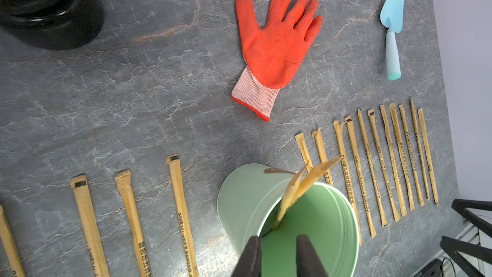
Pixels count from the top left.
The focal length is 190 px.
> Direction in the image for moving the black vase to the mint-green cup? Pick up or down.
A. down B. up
A
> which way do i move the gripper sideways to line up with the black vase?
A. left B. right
A
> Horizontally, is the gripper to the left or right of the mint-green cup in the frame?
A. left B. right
A
